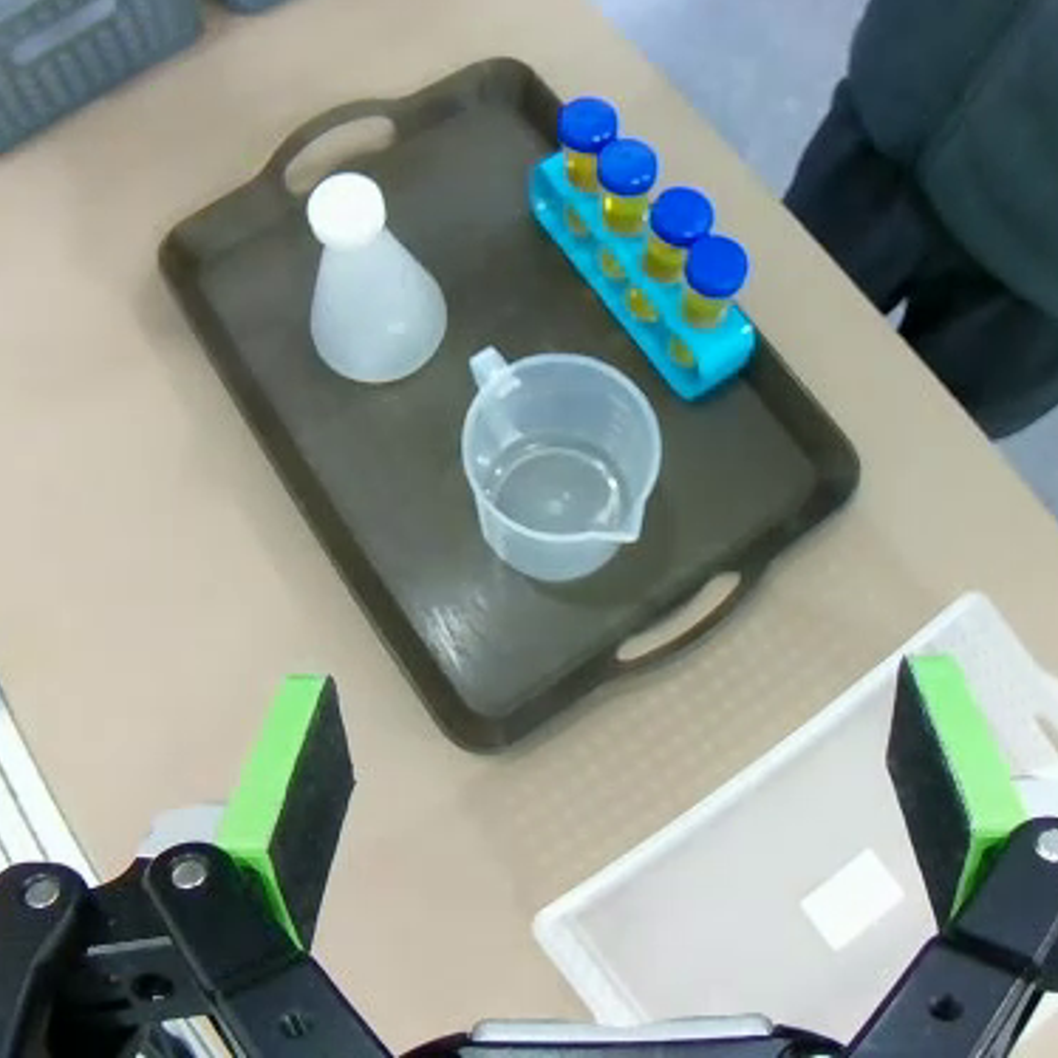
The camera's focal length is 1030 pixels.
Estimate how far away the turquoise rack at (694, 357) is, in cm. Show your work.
Actual size ≈ 17.6 cm
Edges: (551, 156), (728, 377)
Apparent size = √((728 − 551)² + (377 − 156)²) = 283 px
Depth = focal length × actual size ÷ apparent size = 1030 × 17.6 ÷ 283 = 64.1 cm
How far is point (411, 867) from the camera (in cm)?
51.5
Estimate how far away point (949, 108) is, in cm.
66.5
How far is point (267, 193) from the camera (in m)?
0.65
